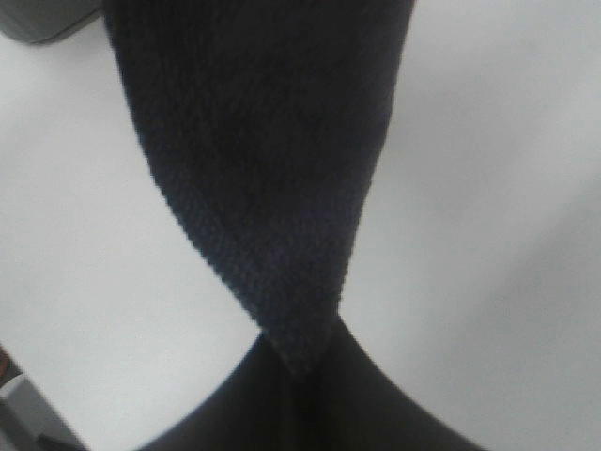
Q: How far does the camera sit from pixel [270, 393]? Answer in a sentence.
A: The camera is separated from pixel [270, 393] by 75 millimetres.
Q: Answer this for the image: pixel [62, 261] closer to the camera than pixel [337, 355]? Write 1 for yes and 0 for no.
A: 0
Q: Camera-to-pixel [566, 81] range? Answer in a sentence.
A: The distance between the camera and pixel [566, 81] comes out to 367 millimetres.
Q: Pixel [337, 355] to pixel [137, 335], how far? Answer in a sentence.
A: The straight-line distance between pixel [337, 355] and pixel [137, 335] is 305 millimetres.
